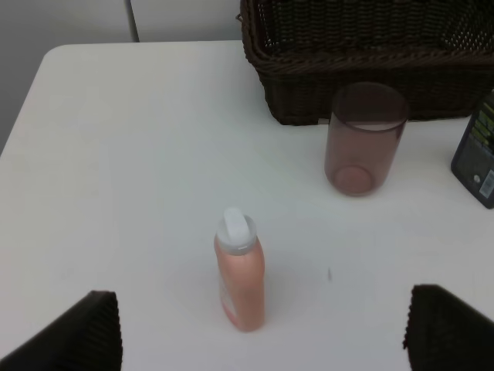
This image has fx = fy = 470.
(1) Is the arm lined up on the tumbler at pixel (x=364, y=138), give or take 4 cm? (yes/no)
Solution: no
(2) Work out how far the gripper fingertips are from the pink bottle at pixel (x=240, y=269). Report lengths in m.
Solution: approx. 0.196 m
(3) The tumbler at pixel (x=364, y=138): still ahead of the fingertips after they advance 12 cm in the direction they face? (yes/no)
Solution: yes
